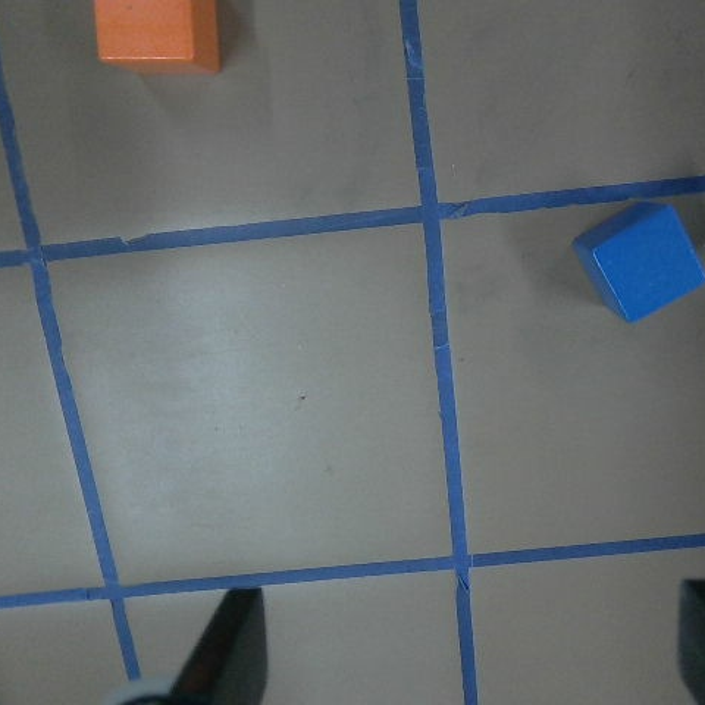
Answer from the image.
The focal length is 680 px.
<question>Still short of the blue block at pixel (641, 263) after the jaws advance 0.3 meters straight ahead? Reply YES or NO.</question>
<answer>NO</answer>
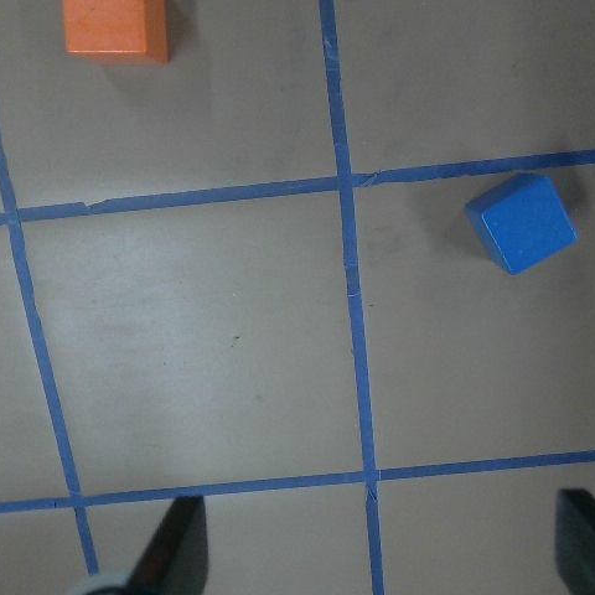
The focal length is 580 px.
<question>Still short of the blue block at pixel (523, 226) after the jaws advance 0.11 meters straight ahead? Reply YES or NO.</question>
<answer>YES</answer>
